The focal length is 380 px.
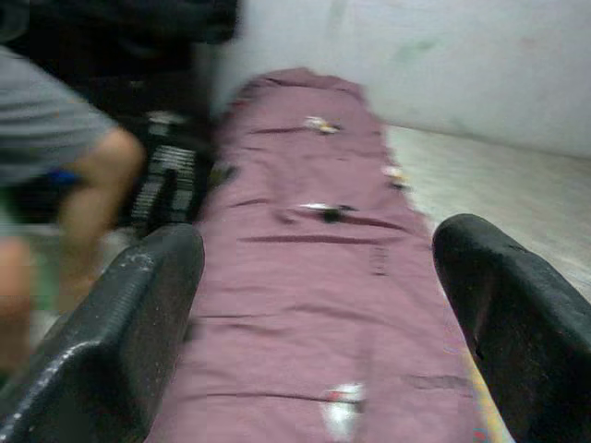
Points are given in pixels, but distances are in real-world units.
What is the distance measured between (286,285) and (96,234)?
0.55 metres

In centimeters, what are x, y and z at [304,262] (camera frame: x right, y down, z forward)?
(1.1, 7.3, 68.4)

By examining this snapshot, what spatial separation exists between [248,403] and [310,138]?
850mm

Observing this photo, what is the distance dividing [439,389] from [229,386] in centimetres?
26.1

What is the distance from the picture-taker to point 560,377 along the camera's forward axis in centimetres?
5.9

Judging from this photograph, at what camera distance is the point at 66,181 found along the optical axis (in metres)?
0.89

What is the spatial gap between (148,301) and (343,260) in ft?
2.15

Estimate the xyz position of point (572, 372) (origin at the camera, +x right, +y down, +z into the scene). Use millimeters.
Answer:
(42, 23, 57)

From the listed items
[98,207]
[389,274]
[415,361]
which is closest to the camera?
[415,361]

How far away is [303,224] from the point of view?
2.554 feet

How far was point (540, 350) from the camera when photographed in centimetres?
6.3

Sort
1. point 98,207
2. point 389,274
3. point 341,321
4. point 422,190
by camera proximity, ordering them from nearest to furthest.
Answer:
point 341,321
point 389,274
point 98,207
point 422,190

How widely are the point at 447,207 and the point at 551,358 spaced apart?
40.61 inches

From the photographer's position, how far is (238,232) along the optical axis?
731mm

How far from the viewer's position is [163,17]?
0.93m

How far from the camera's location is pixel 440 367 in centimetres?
50.9

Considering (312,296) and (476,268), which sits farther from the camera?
(312,296)

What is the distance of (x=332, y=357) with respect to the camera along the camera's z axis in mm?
512

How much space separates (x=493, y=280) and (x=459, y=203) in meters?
1.06

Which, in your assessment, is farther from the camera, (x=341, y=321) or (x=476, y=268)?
(x=341, y=321)

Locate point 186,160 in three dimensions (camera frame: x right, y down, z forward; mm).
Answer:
(-335, -188, 1132)

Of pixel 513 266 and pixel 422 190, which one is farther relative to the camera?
pixel 422 190

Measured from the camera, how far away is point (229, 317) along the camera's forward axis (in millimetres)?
556
